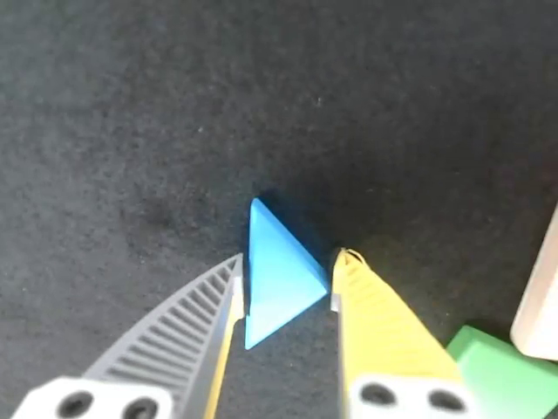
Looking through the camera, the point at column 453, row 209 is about ten centimetres away.
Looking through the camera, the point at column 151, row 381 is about eight centimetres away.
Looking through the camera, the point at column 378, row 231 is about eleven centimetres away.
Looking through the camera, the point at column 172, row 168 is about ten centimetres away.
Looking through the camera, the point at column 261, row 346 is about twelve centimetres away.
